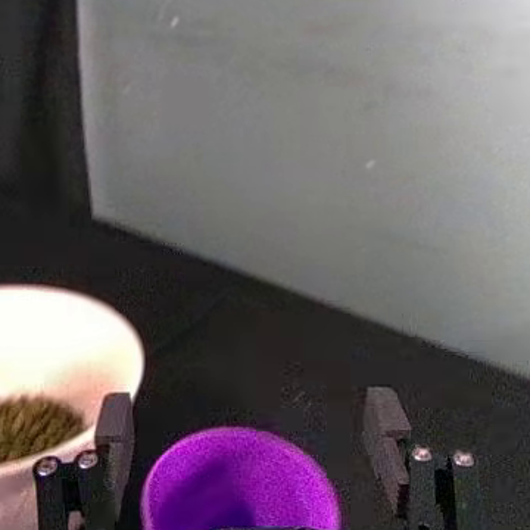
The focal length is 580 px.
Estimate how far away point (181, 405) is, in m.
0.360
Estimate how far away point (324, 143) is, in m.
0.771
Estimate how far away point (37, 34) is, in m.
0.870
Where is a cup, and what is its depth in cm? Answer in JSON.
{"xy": [227, 476], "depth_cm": 22.1}
